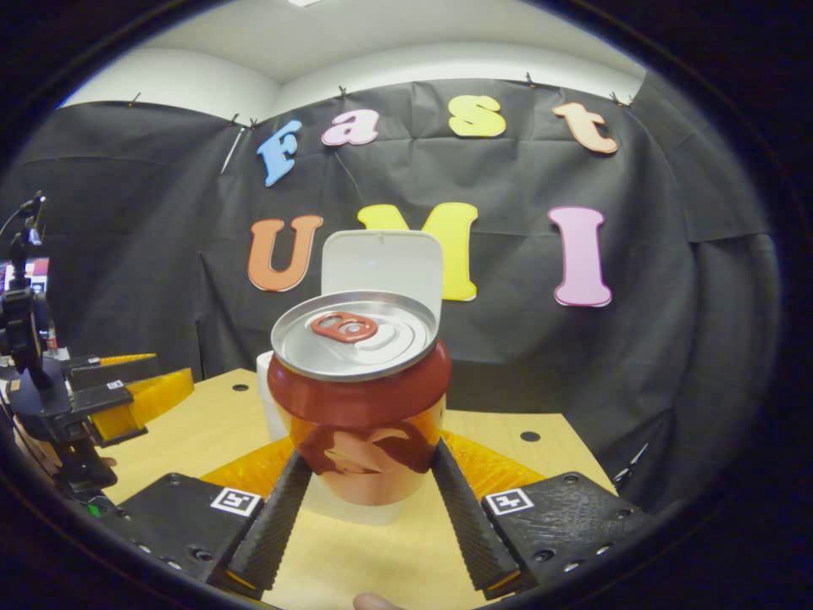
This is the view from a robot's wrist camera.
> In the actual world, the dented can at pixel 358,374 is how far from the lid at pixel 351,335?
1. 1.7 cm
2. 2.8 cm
1.
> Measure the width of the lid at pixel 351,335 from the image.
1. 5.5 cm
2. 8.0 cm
1.
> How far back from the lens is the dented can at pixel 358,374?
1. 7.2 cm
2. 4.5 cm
1.
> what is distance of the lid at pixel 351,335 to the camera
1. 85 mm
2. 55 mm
1.
